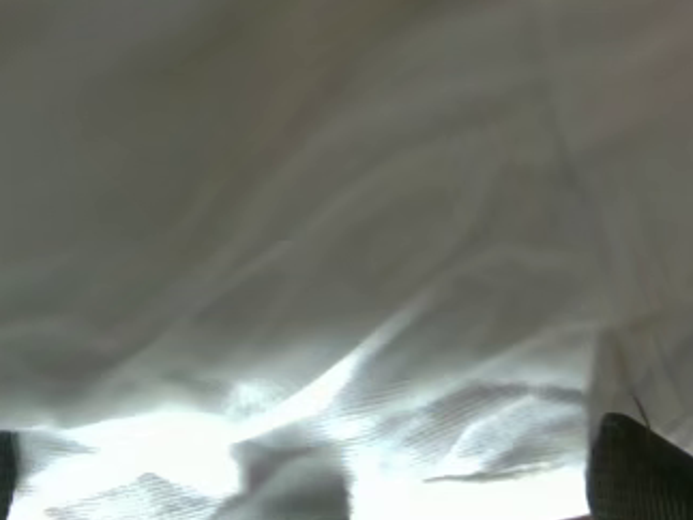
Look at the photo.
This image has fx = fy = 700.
> Using depth, how far is the point at <192, 228> from the white cloth at <264, 151>?
0.5 inches.
> For this image, determine the depth of the white cloth at <264, 151>.
[A] 3.3 inches
[B] 6.7 inches
A
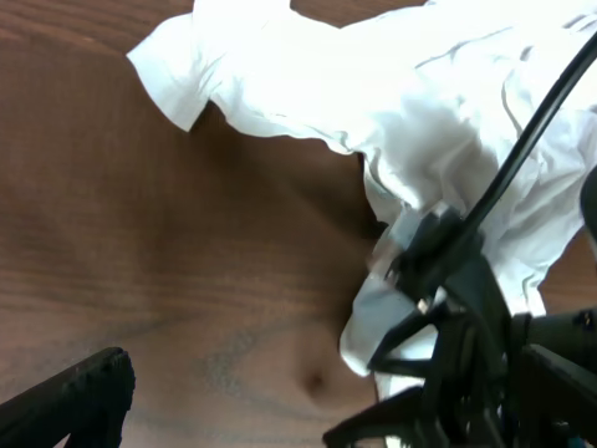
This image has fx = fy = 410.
> Using depth, how far is the garment at <445, 113> from the point at <363, 372>?
[A] 5.3 inches
[B] 8.8 inches
[C] 14.7 inches
B
> For this image, determine the depth of the garment at <445, 113>.
[A] 3.4 inches
[B] 13.4 inches
[C] 6.8 inches
B
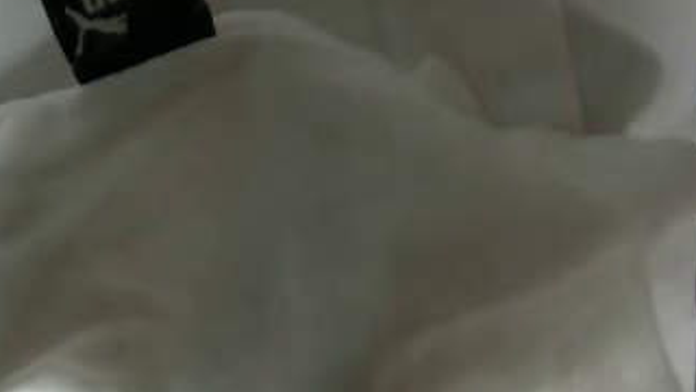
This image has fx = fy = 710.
> Using depth, how far is the point at <312, 308> from the point at <325, 390>?
0.6 inches.
> For this image, determine the depth of the point at <573, 271>.
[A] 4.4 inches
[B] 7.1 inches
[C] 1.6 inches
[D] 2.7 inches
A
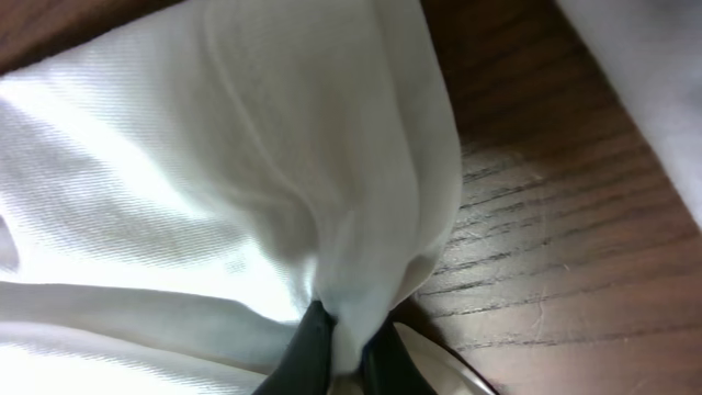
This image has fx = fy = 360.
> Using depth, how far is the point at <445, 284> from the shirt at <219, 165>?
[A] 2.3 inches
[B] 0.5 inches
[C] 1.1 inches
A
> For this image, determine the depth of the shirt at <219, 165>.
[A] 7.6 inches
[B] 4.8 inches
[C] 3.0 inches
C
